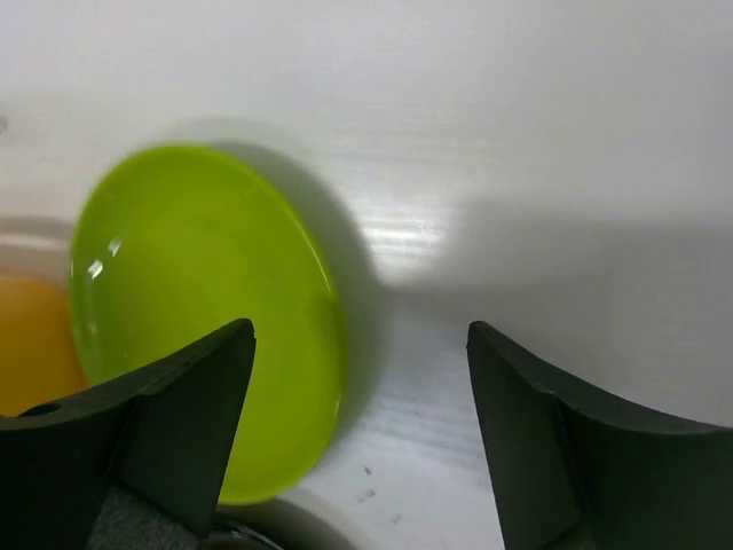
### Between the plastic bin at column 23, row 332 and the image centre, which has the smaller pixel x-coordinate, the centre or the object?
the object

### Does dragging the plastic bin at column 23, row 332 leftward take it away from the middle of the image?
yes

